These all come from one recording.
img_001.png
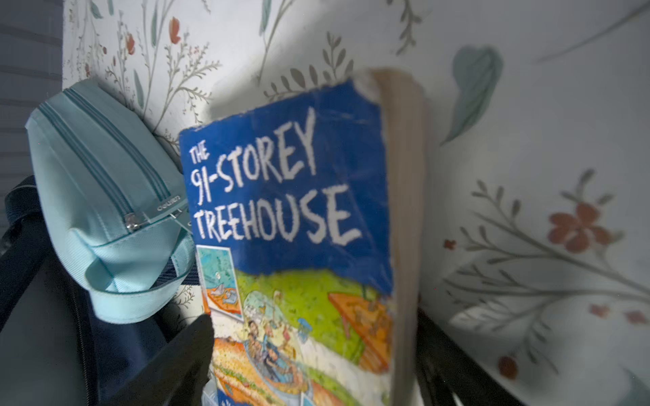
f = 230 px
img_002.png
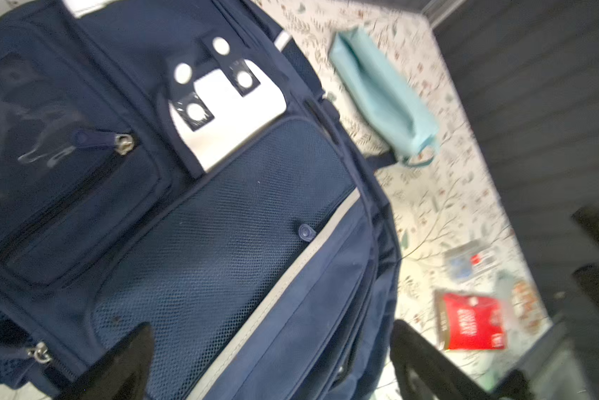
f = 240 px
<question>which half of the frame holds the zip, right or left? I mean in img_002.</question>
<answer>left</answer>
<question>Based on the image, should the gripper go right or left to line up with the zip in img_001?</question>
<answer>left</answer>
